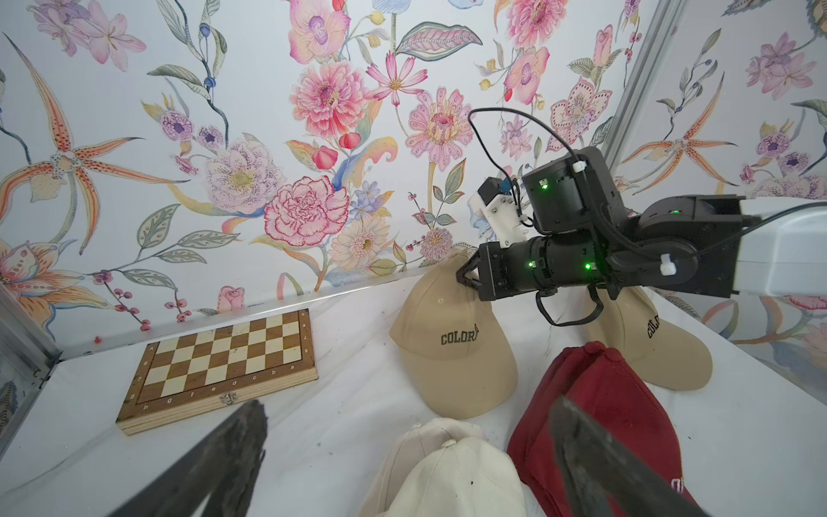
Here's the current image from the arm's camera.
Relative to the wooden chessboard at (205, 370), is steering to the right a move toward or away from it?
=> Away from.
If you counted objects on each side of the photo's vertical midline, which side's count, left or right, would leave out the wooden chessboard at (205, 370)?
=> Right.
